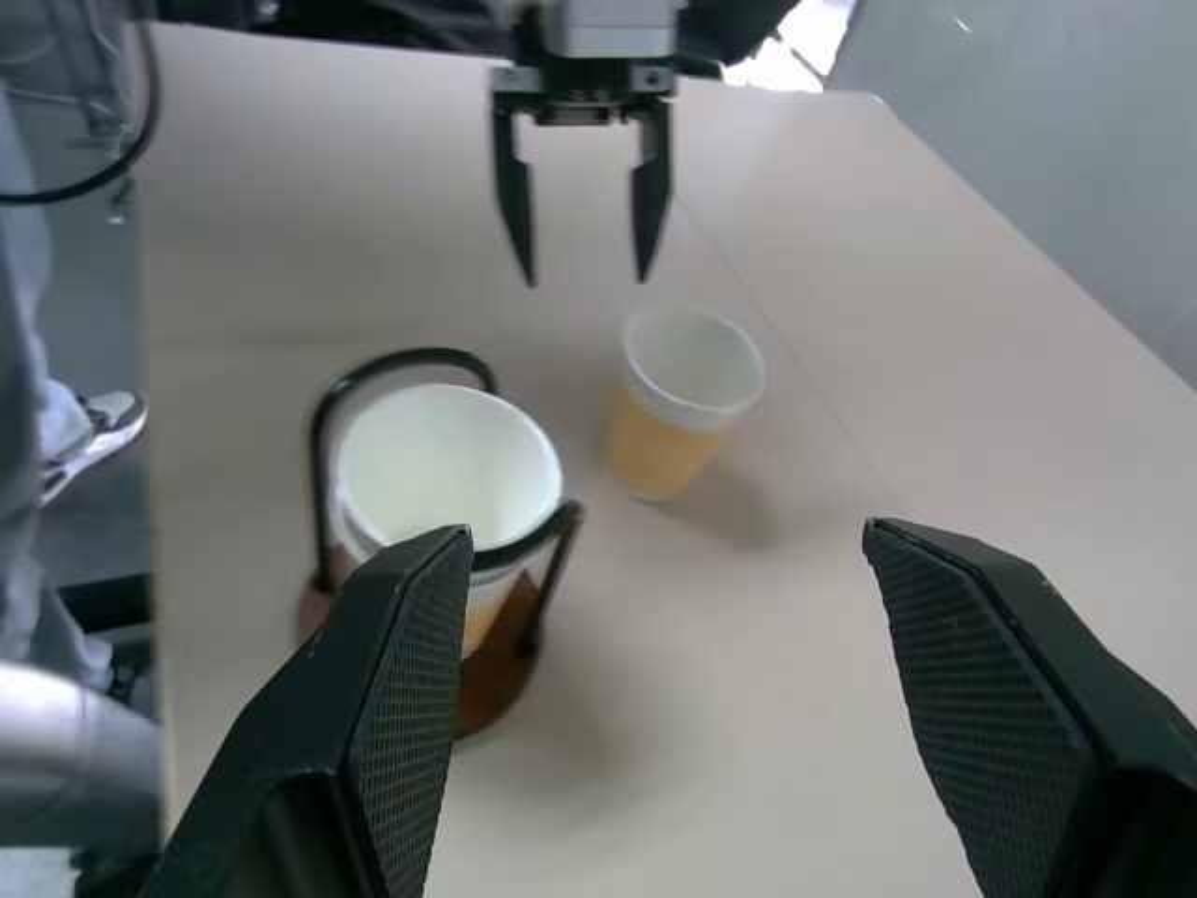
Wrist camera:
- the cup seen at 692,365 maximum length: 98 mm
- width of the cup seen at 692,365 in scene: 60 mm
